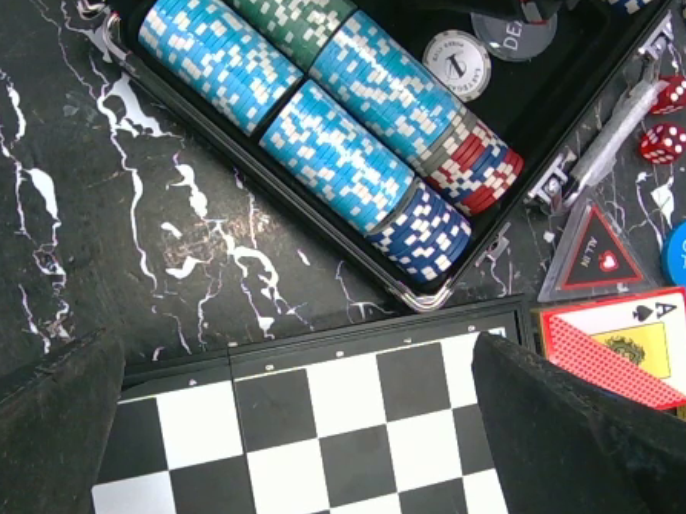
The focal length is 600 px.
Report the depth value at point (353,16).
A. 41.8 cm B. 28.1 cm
B
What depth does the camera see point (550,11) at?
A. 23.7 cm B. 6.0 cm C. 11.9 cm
A
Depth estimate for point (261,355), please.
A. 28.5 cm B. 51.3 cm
A
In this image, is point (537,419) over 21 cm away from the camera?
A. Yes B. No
B
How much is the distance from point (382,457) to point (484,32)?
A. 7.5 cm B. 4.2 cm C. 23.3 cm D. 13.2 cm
C
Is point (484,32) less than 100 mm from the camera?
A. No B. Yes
A
